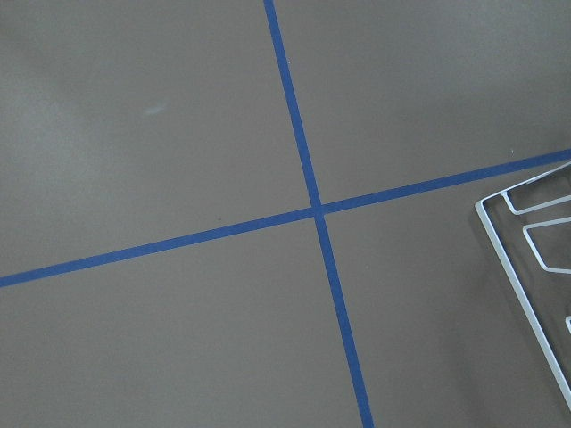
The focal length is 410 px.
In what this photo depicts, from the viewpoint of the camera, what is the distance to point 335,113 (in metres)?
0.43

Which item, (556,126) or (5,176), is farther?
(5,176)

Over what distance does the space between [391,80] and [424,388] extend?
304mm

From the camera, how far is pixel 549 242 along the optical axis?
0.39 meters

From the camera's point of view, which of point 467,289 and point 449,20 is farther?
point 449,20

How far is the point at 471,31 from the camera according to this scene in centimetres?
43.2

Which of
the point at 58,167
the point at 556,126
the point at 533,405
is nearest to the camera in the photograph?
the point at 533,405

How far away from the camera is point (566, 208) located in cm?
39.7

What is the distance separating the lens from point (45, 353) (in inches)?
16.16

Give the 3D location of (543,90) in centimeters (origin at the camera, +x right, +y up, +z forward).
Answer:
(26.2, 12.7, 41.8)

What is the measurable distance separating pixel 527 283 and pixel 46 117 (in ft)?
1.71

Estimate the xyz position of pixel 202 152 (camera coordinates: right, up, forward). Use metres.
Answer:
(-0.086, 0.066, 0.431)

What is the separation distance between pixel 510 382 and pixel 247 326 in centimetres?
24.8

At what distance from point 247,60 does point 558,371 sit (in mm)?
428

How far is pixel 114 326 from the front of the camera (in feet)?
1.35

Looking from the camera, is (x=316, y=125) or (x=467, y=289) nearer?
(x=467, y=289)

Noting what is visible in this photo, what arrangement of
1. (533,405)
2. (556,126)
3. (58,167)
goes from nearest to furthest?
1. (533,405)
2. (556,126)
3. (58,167)

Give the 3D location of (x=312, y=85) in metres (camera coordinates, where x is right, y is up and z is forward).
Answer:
(0.029, 0.137, 0.434)

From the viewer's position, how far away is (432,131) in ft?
1.37

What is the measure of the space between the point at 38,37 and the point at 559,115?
1.852 ft

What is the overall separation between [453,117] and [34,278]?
18.02 inches

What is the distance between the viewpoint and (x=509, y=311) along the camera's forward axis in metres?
0.39

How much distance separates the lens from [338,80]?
43.3 cm
